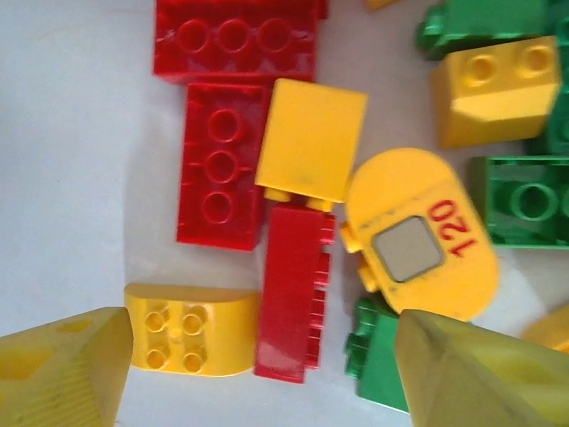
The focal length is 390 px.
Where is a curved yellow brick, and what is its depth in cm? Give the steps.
Position in the image: (191, 332)
Opposite edges: (187, 374), (192, 287)
Span in the image = √((192 - 187)² + (374 - 287)²) = 87 px
True span ≈ 3.5 cm
Depth = focal length × true span / span in the image = 390 × 3.5 / 87 = 15.7 cm
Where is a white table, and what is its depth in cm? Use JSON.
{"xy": [41, 147], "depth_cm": 19.2}
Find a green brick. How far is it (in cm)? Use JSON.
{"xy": [531, 202], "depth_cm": 13.6}
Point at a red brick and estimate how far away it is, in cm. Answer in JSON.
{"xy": [291, 292], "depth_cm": 14.1}
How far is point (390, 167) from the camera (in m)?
0.132
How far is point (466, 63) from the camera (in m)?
0.128
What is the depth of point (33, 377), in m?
0.062
